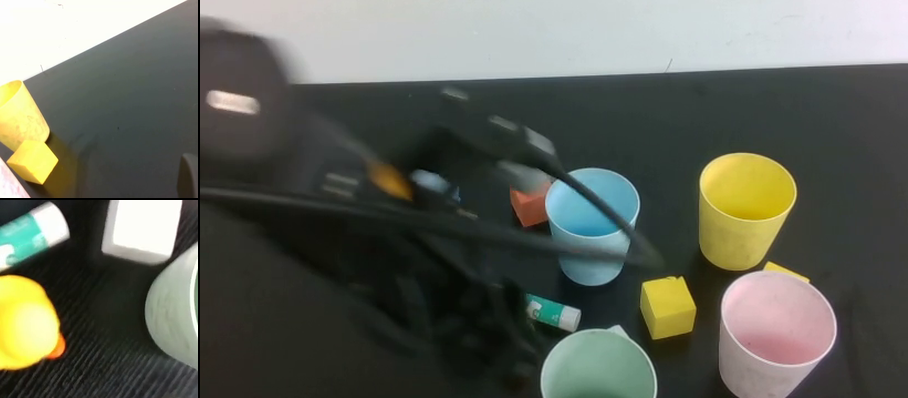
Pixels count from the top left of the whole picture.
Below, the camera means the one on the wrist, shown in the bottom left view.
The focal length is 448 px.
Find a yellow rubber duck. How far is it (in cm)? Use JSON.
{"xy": [6, 322], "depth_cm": 20.4}
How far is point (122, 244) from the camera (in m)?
0.230
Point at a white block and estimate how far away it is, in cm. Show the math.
Position in the image: (143, 220)
Endpoints: (107, 215), (176, 231)
Size in the image = √((176 - 107)² + (231 - 215)²) = 71 px
Actual size ≈ 3.7 cm
Distance from the camera = focal length × actual size / size in the image = 448 × 3.7 / 71 = 23.3 cm
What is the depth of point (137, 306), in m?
0.257
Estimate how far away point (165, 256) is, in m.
0.233
